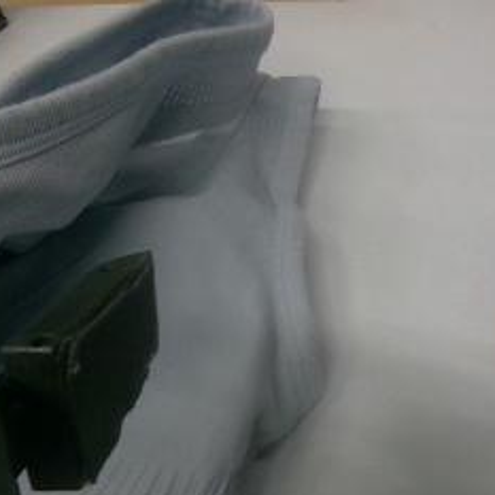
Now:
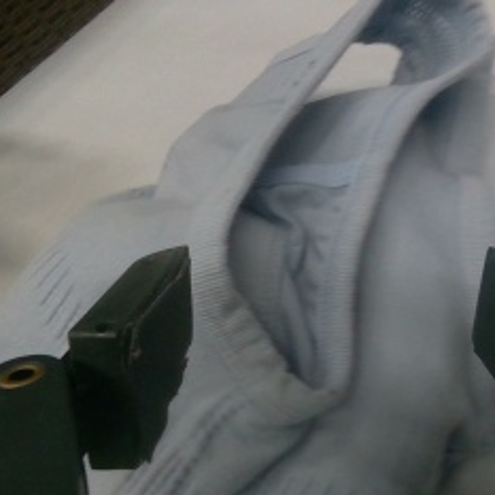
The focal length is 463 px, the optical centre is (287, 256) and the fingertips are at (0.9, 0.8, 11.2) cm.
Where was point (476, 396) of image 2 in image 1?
[279, 388]
